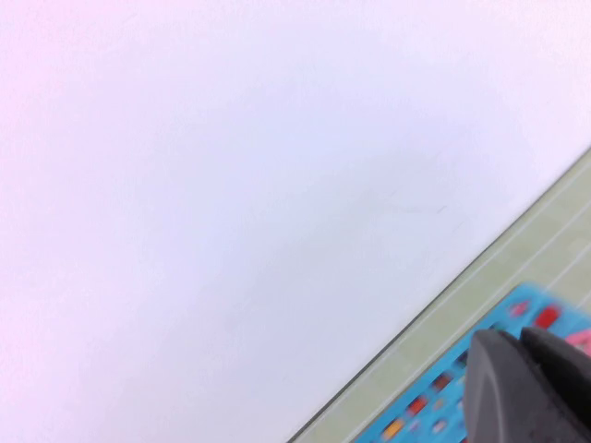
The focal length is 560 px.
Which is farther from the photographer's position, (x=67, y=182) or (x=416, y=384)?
(x=416, y=384)

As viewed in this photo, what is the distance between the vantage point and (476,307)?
0.667 metres

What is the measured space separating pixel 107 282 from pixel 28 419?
13.6 centimetres

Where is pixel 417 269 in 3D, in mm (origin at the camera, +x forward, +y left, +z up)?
(661, -141, -51)

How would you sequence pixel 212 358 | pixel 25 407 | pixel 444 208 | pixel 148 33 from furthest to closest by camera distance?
pixel 444 208
pixel 212 358
pixel 25 407
pixel 148 33

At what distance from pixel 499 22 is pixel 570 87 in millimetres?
166

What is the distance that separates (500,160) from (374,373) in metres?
0.291

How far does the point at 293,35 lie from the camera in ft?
1.480

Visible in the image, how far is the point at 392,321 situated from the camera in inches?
26.57

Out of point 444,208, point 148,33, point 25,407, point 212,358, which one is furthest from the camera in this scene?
point 444,208

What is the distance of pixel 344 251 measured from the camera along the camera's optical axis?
58.3 cm

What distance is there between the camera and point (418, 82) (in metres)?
0.545

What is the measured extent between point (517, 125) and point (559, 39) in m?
0.101

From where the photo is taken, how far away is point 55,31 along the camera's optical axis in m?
0.362

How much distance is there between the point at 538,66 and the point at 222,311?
43.8cm

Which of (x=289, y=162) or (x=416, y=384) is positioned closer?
(x=289, y=162)

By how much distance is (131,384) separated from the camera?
0.510 metres

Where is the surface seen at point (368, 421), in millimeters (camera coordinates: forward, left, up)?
(614, -77, -212)

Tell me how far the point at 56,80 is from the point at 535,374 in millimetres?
364

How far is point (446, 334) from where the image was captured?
65.6cm

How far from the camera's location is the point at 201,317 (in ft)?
1.701

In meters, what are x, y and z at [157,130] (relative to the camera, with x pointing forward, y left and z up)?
(0.423, 0.105, 0.072)
